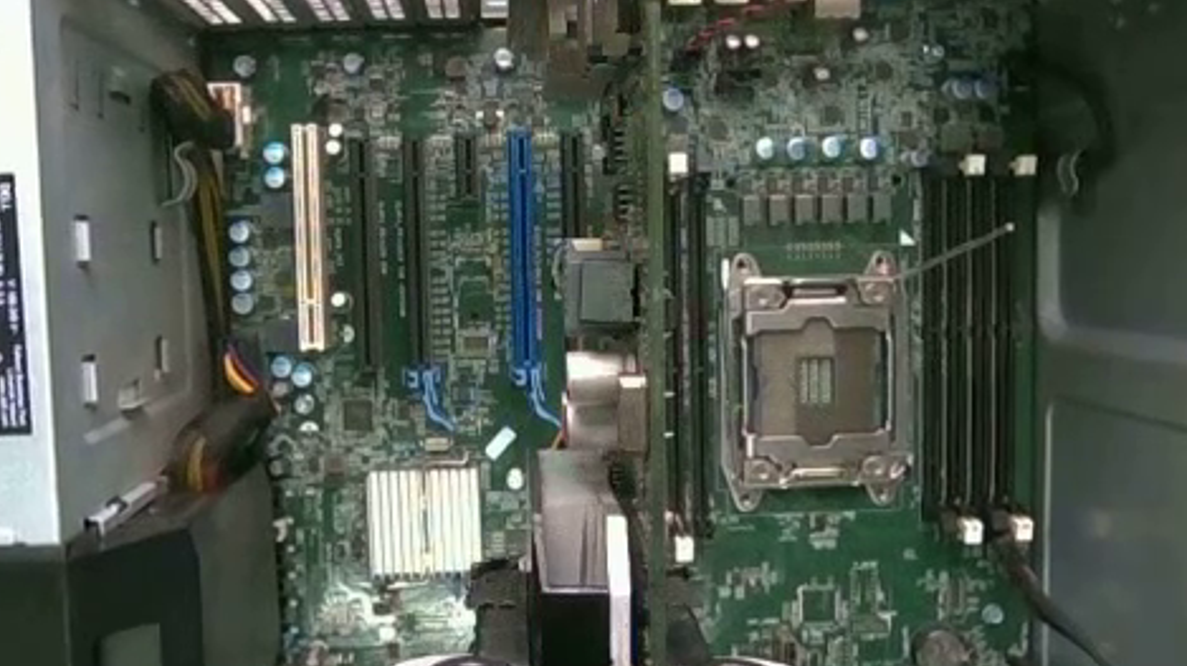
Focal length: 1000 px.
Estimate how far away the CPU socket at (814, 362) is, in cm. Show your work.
Actual size ~ 8.3 cm
Edges: (812, 279), (819, 487)
Apparent size = sqrt((819 - 812)**2 + (487 - 279)**2) = 208 px
Distance = focal length * actual size / apparent size = 1000 * 8.3 / 208 = 39.9 cm
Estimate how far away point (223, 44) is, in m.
0.383
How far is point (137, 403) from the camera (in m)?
0.310
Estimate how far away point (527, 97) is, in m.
0.390
